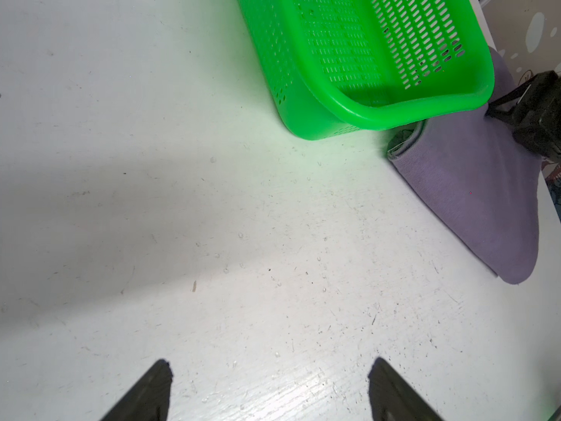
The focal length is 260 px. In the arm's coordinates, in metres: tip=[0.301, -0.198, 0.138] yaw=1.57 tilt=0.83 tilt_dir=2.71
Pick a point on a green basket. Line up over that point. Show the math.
Green basket: pixel (398, 115)
Going straight down, the gripper lands at: (206, 332)
Error right in the picture ≈ 0.123 m
Error up in the picture ≈ 0.154 m
Picture right, in the arm's axes = (cos(yaw), sin(yaw)) = (cos(1.57), sin(1.57)) = (0.001, 1.000)
Picture up, in the arm's axes = (-sin(yaw), cos(yaw)) = (-1.000, 0.001)
Move = error right · picture right + error up · picture up = 0.123 · (0.001, 1.000) + 0.154 · (-1.000, 0.001) = (-0.154, 0.123) m
Goal = tip + move = (0.301, -0.198) + (-0.154, 0.123) = (0.147, -0.075) m
Length of the move = √((-0.154)² + 0.123²) = 0.197 m
Already lined up (within 0.02 m)? 0.197 ≥ 0.02, so no
